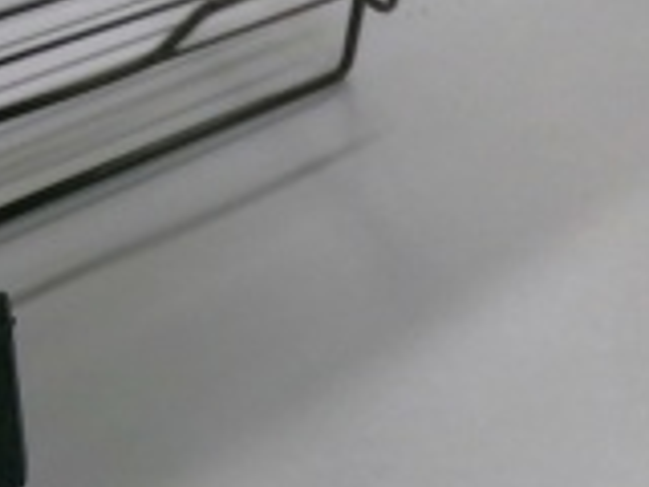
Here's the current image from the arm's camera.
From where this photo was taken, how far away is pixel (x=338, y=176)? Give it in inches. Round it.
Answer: roughly 10 inches
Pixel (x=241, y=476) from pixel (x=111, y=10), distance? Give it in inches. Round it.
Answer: roughly 7 inches
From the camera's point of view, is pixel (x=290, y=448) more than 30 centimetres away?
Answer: no
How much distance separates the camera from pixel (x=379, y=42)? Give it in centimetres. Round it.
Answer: roughly 29 centimetres
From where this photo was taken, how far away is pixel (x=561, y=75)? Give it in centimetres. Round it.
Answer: roughly 29 centimetres
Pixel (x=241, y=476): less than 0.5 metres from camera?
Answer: yes
